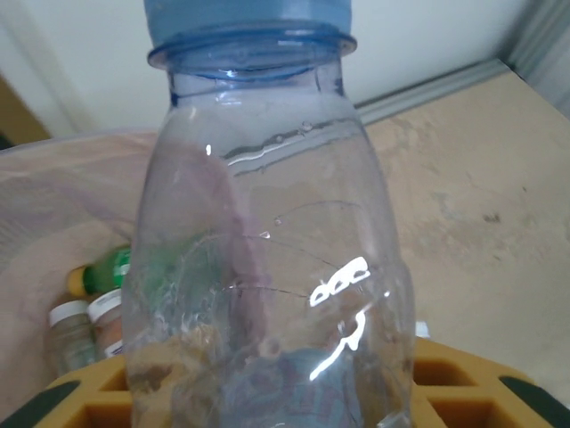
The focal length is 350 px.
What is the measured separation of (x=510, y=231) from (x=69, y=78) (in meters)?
0.714

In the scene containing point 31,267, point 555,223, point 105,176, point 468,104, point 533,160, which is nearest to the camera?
point 105,176

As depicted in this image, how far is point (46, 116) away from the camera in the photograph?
48.1 centimetres

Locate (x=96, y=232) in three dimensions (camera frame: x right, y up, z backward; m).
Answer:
(-0.189, -0.021, -0.354)

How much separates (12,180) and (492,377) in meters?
0.321

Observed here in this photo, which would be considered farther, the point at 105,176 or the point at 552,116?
the point at 552,116

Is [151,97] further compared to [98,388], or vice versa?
[151,97]

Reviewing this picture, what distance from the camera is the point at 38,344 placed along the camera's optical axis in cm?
35.1

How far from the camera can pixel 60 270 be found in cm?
37.3

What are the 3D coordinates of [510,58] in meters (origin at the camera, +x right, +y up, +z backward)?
(0.556, 0.371, -0.832)

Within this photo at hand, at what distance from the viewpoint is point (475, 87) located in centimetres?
75.3

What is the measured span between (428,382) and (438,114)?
73.9 cm

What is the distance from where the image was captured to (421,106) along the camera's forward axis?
0.719 m

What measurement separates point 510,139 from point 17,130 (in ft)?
2.775

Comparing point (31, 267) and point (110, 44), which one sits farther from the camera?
point (110, 44)

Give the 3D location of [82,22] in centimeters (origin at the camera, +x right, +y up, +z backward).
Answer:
(-23.7, 22.4, -40.8)

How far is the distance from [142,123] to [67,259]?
280 mm

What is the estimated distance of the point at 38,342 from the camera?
351mm

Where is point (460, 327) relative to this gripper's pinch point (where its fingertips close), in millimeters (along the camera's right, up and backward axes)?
(262, -135, -409)

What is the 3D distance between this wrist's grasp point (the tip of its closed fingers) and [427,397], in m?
0.043

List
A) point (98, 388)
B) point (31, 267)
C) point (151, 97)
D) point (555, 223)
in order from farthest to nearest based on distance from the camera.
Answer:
point (555, 223), point (151, 97), point (31, 267), point (98, 388)

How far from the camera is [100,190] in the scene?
11.87 inches

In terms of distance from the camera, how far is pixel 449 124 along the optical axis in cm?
69.8

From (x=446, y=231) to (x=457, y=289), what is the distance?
0.099 meters

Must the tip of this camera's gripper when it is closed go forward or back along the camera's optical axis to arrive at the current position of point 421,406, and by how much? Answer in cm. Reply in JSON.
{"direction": "back", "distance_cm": 3.8}

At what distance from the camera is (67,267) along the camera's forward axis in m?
0.378

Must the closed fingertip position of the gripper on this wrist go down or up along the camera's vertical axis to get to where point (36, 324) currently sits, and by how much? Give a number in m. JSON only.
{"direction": "down", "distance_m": 0.081}
